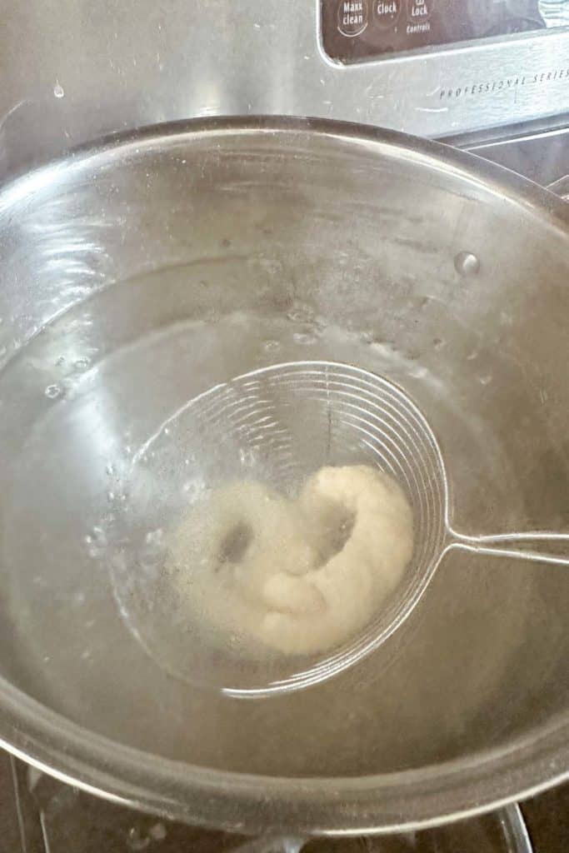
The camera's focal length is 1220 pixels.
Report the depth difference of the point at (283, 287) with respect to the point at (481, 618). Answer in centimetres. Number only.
9.2
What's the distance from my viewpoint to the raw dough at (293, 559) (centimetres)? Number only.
50.8
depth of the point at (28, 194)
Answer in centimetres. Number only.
51.0
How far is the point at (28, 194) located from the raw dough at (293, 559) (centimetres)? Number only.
18.8
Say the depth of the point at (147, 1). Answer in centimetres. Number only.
49.2
